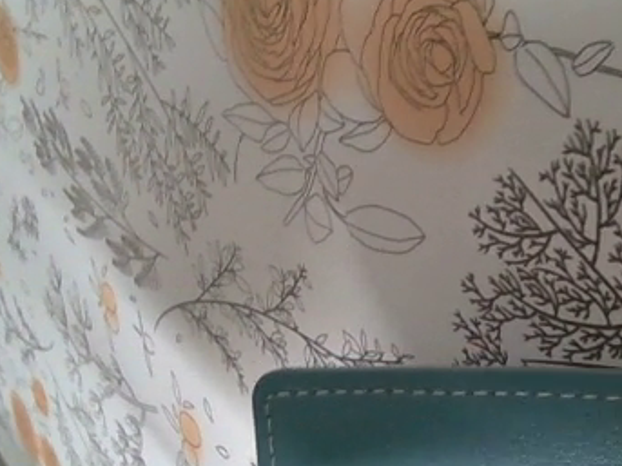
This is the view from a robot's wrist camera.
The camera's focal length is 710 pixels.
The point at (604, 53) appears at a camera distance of 9 cm.
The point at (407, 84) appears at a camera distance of 11 cm.
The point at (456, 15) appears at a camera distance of 10 cm.
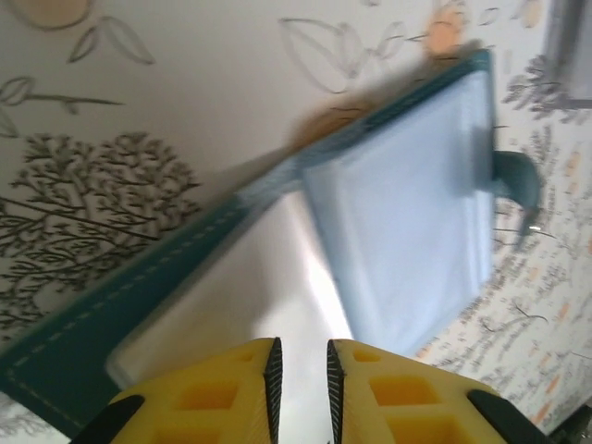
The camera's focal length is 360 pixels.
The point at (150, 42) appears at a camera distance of 7 cm.
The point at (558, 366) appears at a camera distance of 32 cm.
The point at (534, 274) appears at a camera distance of 22 cm.
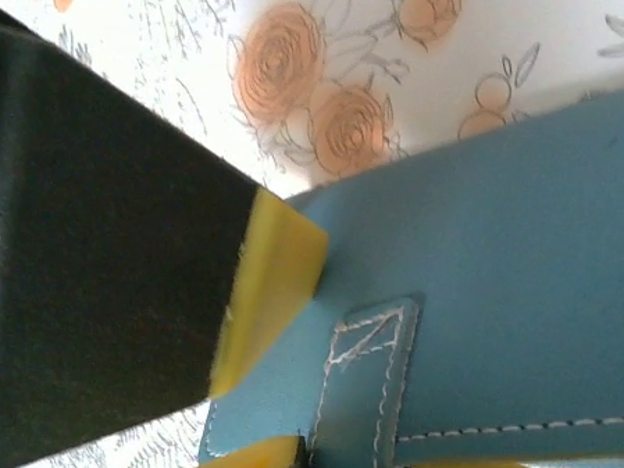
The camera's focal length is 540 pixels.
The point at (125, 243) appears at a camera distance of 7 cm.
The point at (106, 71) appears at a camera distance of 26 cm.
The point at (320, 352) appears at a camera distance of 10 cm.
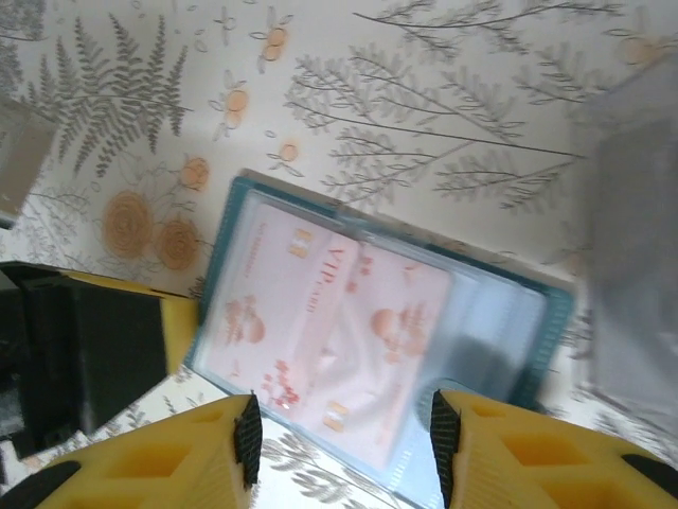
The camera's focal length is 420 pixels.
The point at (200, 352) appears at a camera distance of 21 cm.
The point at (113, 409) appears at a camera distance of 16 cm.
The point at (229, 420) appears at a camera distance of 8 cm.
